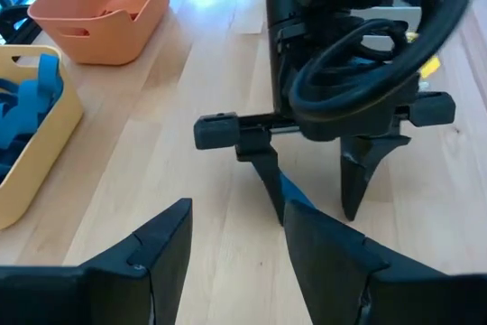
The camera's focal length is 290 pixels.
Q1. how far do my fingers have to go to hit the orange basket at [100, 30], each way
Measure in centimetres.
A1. Move the gripper 14.4 cm left, 9.0 cm up and 29.7 cm forward.

